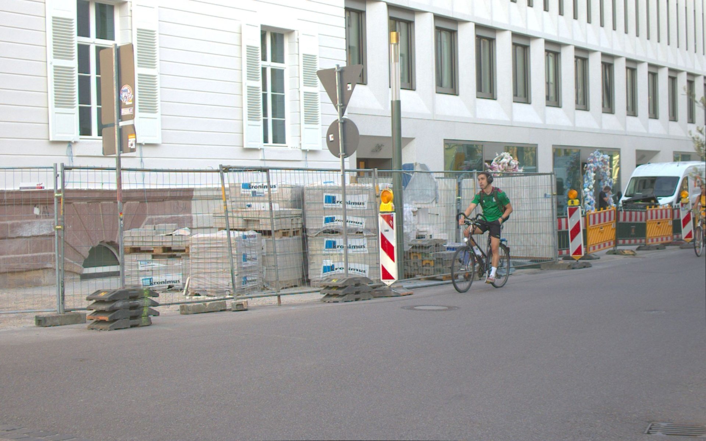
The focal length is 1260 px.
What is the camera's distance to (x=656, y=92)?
50.4 metres

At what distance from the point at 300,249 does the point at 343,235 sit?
80 centimetres

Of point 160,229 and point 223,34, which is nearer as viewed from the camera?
point 160,229

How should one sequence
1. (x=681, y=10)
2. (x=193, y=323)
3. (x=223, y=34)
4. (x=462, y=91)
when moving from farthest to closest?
(x=681, y=10)
(x=462, y=91)
(x=223, y=34)
(x=193, y=323)

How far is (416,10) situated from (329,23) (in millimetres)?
5288

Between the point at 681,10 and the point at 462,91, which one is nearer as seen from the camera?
the point at 462,91

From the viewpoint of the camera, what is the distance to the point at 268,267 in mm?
20496

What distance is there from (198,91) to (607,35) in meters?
24.3

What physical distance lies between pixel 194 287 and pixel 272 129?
7.55 metres

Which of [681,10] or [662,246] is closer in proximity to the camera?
[662,246]

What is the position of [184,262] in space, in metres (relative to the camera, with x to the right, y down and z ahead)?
(-2.72, 0.75, 20.56)

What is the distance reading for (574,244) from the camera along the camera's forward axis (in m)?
27.9

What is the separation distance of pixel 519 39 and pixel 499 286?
20875mm

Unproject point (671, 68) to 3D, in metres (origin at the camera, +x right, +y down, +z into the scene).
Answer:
(13.38, -6.12, 52.46)

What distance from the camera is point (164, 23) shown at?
80.6 feet

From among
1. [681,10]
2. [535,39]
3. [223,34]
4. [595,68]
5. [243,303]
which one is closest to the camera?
[243,303]

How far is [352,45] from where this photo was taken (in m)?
30.4

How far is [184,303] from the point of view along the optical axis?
16715 millimetres

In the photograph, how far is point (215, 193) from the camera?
25905 millimetres

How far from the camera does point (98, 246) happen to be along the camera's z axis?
23078 millimetres

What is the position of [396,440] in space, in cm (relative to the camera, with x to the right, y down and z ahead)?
(30, 146, 825)

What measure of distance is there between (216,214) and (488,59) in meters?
14.4

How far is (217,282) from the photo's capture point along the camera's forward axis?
65.1ft
